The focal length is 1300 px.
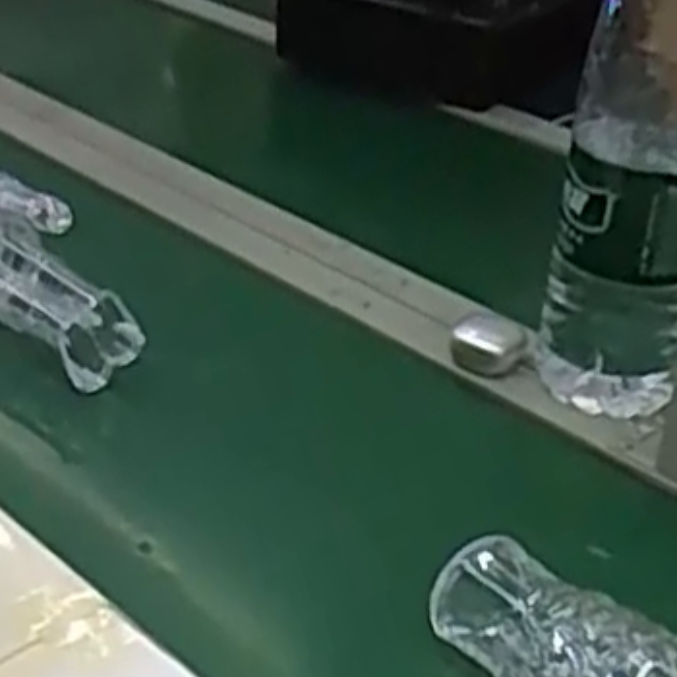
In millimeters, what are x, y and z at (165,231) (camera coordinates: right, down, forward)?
(-129, -80, 961)

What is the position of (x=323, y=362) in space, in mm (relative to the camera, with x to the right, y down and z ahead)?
(-11, 18, 982)

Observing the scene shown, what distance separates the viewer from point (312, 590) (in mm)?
1065

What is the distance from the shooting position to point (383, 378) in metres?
0.99

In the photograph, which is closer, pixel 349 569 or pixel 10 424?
pixel 10 424

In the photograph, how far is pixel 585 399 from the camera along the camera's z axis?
32.82 inches

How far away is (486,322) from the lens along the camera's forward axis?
2.774 ft

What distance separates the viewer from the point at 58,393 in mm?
807

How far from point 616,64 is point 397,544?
465 mm

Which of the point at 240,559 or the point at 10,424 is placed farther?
the point at 240,559

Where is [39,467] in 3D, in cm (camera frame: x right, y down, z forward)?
(-19.8, 8.5, 85.2)

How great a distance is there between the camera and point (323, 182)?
1.38m

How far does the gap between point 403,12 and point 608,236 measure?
60.7 cm

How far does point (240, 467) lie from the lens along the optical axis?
1016mm

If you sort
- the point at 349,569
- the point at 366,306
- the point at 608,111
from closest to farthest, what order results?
the point at 608,111 → the point at 366,306 → the point at 349,569

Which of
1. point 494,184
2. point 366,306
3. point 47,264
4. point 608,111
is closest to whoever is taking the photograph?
point 608,111

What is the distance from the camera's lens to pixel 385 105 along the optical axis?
4.254 ft

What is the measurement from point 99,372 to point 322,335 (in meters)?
0.22

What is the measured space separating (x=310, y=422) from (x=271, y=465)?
5.0cm

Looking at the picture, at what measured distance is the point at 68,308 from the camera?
788 mm

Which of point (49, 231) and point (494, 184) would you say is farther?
point (494, 184)

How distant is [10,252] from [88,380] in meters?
0.11

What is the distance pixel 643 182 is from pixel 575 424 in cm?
17.2
